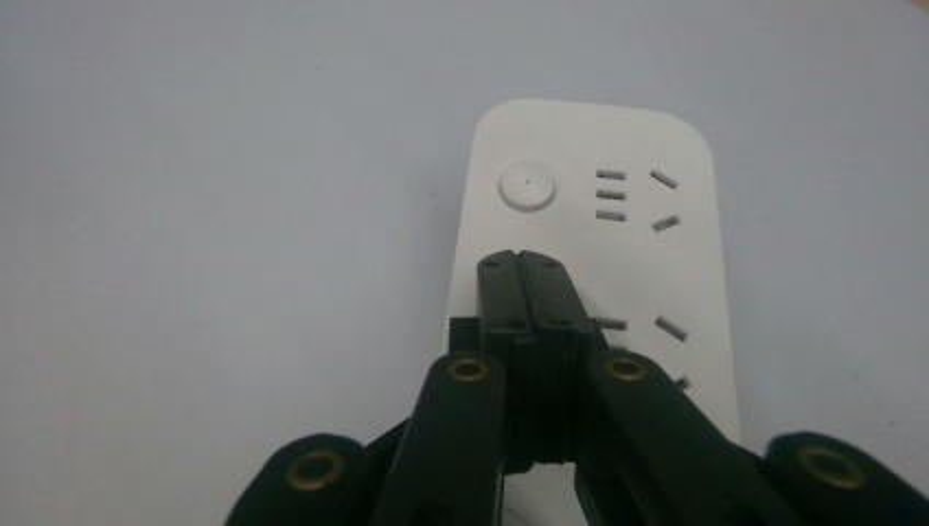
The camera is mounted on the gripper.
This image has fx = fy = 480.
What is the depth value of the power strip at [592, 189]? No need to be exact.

about 5 inches

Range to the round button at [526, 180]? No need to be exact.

about 5 inches

